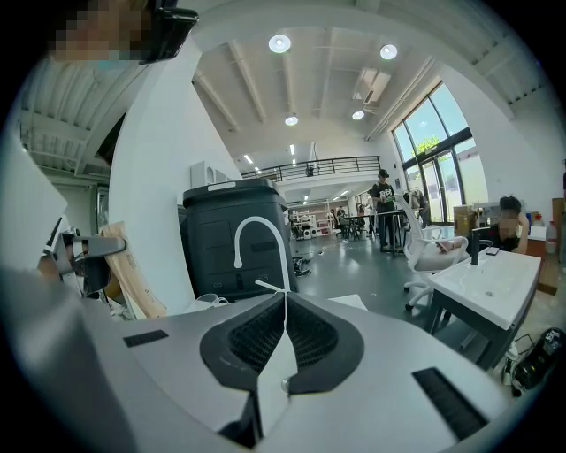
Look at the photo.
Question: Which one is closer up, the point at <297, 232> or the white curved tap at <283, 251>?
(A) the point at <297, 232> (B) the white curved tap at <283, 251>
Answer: B

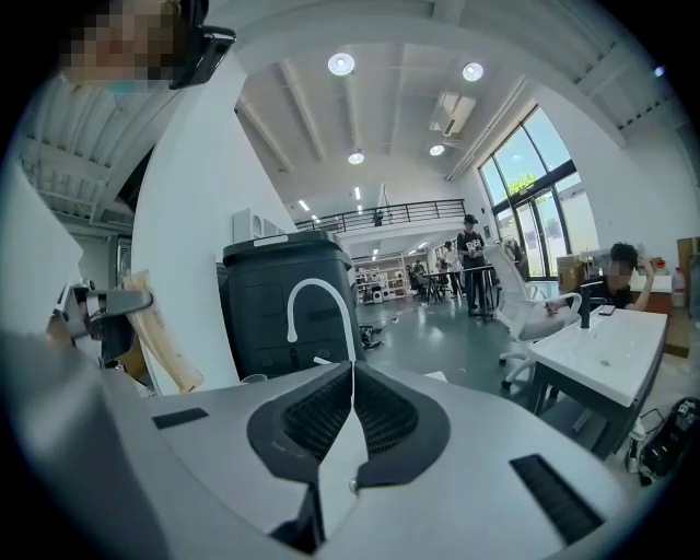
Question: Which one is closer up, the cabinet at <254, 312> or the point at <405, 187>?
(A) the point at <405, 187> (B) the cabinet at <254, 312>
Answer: B

